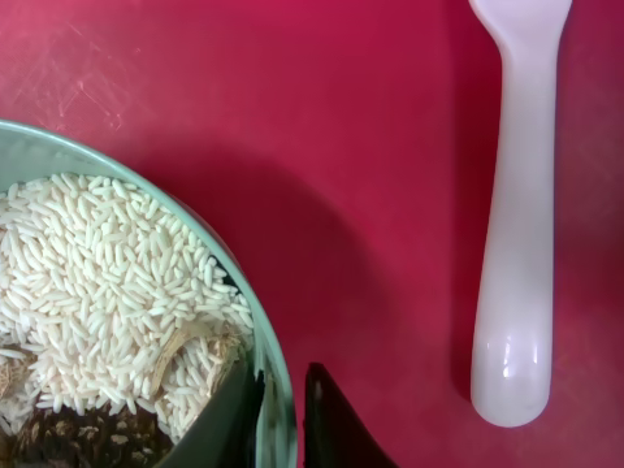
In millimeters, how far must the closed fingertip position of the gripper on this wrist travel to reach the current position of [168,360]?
36

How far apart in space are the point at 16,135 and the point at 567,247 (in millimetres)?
142

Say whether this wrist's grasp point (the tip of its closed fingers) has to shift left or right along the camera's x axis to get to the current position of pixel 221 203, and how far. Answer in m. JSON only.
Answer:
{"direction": "left", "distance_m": 0.018}

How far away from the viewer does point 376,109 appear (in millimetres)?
114

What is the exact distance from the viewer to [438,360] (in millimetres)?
128

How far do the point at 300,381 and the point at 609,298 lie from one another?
0.09 metres

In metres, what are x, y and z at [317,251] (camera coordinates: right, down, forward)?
(0.001, 0.005, 0.121)

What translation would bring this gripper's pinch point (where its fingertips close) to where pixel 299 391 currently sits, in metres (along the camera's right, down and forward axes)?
(0.004, 0.014, 0.033)

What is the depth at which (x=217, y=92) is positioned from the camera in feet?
0.37

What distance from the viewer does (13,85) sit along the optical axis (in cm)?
11.0

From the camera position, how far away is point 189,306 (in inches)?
4.41

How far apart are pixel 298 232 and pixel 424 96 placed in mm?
49

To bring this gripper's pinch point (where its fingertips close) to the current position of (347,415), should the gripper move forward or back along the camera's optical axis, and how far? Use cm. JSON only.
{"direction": "back", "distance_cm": 2.6}

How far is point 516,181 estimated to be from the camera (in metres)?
0.11

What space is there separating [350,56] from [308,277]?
0.200ft

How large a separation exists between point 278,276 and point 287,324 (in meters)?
0.01

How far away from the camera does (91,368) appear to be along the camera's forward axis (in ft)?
0.37

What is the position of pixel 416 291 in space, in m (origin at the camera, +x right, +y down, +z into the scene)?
(0.030, 0.017, 0.124)

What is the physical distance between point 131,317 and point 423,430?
0.09 m

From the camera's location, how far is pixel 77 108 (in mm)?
112

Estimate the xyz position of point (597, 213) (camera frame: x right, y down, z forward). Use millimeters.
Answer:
(78, -6, 120)

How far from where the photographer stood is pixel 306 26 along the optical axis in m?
0.11
